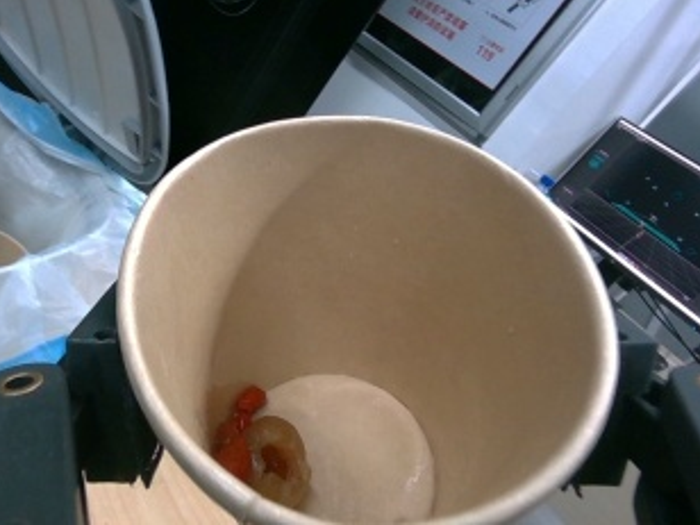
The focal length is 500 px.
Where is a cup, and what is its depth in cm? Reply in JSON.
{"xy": [355, 321], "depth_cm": 13.7}
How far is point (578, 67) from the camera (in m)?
1.241
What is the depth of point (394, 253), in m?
0.116
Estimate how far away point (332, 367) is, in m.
0.151
